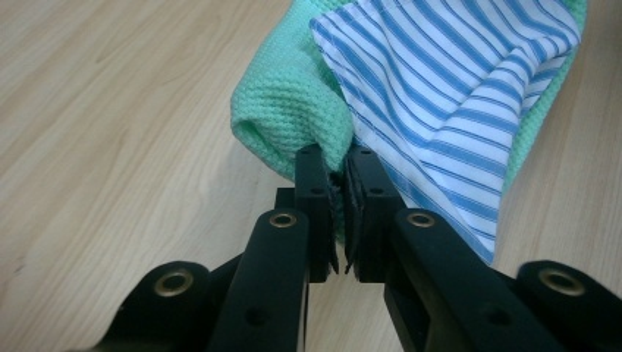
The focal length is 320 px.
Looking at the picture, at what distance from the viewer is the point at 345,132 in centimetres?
9.0

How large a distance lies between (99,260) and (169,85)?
12.9 cm

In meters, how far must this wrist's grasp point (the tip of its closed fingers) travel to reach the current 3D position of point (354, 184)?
0.030

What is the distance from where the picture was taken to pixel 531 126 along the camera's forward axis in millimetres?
140

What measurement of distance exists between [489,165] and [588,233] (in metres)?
0.140

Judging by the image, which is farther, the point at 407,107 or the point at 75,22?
the point at 75,22

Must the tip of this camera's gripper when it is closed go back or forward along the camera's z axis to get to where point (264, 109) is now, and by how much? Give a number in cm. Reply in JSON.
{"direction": "back", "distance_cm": 2.0}

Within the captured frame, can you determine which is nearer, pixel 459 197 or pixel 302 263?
pixel 302 263

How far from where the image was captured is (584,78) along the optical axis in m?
0.226

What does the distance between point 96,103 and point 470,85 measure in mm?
248

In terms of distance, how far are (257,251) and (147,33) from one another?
26.7 centimetres

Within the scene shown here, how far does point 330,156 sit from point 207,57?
0.196m

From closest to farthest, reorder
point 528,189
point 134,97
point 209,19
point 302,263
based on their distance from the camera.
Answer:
point 302,263
point 528,189
point 134,97
point 209,19

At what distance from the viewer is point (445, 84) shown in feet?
0.376

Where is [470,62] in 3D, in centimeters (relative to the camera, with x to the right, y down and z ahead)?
(6.1, -4.3, 12.1)

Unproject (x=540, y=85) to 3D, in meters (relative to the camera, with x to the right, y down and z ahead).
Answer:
(0.102, -0.040, 0.140)

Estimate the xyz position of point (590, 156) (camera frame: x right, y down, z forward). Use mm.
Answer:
(181, -12, 203)

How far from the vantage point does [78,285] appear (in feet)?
0.608

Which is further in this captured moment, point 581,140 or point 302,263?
point 581,140

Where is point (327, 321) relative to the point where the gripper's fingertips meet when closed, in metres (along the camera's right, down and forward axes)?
(-0.001, 0.073, 0.060)

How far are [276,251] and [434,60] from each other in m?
0.094

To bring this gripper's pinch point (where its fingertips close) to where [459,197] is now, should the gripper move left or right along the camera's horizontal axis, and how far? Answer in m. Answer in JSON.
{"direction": "right", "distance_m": 0.037}

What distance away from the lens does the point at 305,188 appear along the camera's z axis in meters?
0.077

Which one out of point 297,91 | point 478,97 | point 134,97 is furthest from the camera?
point 134,97

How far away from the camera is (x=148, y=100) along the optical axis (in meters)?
0.233

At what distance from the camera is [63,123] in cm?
22.9

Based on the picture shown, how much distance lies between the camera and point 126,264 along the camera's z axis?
189mm
